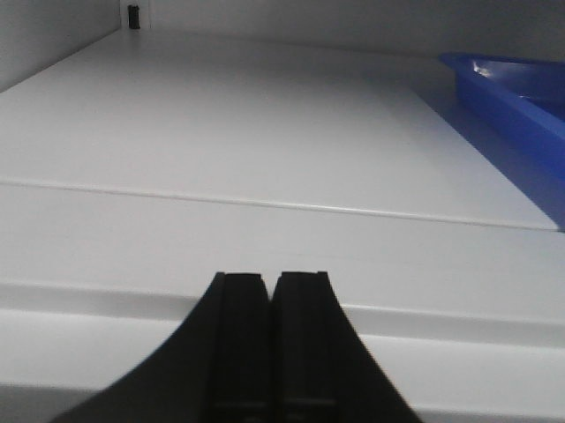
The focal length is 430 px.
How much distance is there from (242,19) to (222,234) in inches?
15.11

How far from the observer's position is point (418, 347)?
0.14 metres

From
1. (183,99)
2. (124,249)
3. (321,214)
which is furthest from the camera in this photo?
(183,99)

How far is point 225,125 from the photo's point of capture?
266 millimetres

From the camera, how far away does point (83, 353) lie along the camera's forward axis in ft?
0.38

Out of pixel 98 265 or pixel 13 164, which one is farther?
pixel 13 164

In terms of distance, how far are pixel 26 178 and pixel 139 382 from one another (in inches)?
5.79

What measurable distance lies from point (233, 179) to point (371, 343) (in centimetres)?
10.1

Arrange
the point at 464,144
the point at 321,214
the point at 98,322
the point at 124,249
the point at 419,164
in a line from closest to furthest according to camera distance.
the point at 98,322
the point at 124,249
the point at 321,214
the point at 419,164
the point at 464,144

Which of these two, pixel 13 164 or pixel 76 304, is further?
pixel 13 164

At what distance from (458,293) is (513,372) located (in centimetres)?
2.8

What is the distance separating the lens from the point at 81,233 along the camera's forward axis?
0.16 m

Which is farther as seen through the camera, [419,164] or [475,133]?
[475,133]

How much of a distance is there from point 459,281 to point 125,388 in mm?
122

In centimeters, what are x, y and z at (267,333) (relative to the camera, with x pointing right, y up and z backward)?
(-0.1, -2.9, -8.9)

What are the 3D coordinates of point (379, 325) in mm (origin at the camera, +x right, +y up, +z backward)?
(33, -42, -138)

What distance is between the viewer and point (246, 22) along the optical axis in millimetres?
490

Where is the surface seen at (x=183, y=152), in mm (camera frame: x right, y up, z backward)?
(-47, 20, -225)

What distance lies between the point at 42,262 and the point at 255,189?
0.299 ft

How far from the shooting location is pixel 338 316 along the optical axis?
0.10 meters

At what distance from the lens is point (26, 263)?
0.465 ft

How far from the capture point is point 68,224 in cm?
16.2

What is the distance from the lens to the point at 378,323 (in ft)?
0.45
